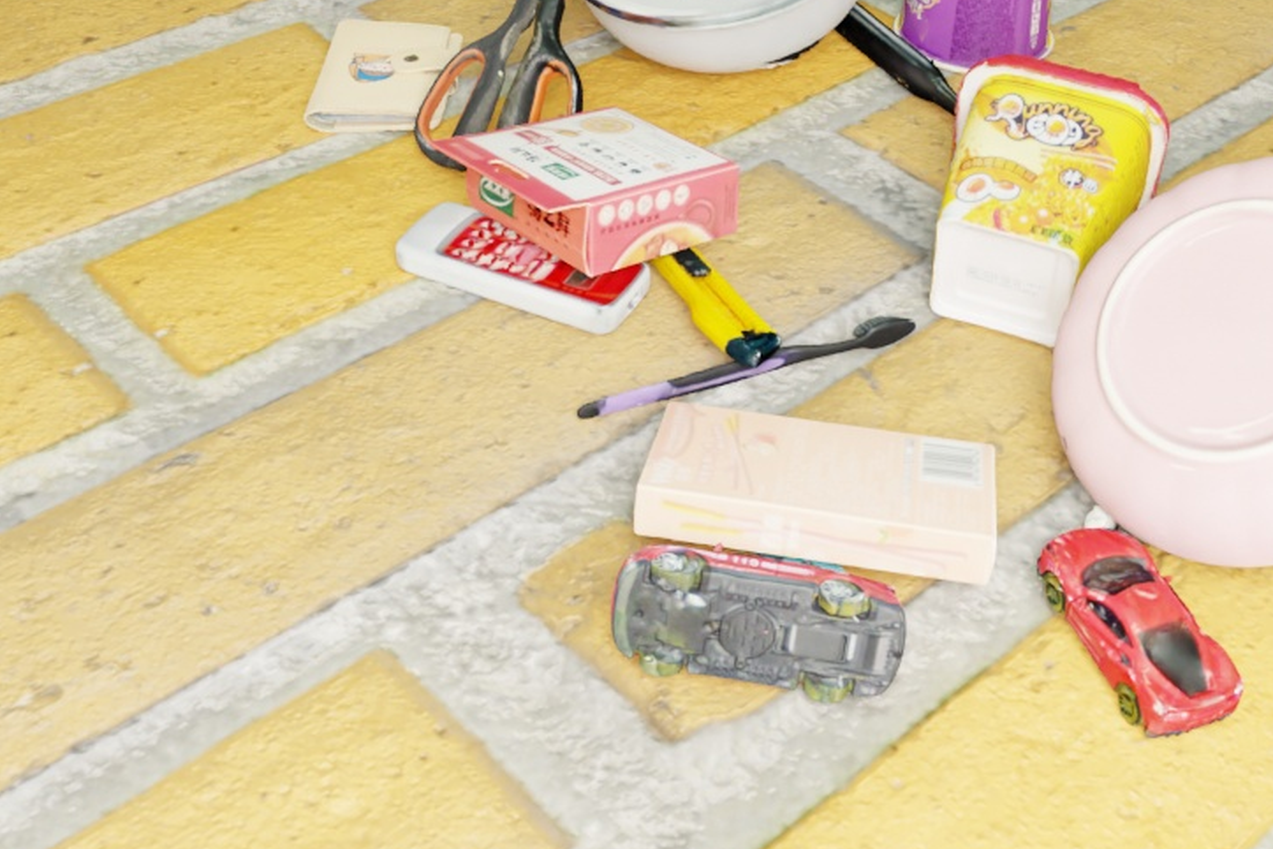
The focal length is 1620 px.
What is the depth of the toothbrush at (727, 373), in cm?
81.9
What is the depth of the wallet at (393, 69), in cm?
101.7
